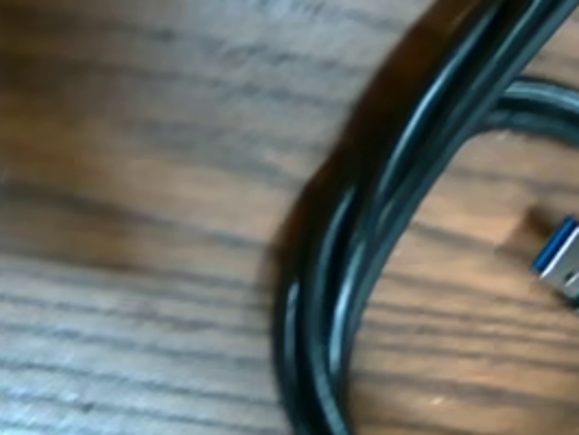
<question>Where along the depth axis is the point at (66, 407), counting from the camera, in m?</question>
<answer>0.13</answer>
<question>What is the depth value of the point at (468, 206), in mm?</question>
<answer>131</answer>
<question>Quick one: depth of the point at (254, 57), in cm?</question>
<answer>11</answer>
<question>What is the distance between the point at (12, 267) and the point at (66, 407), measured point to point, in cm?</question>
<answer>3</answer>
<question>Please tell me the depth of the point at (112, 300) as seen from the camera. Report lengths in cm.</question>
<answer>12</answer>
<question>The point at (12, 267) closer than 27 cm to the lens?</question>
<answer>yes</answer>
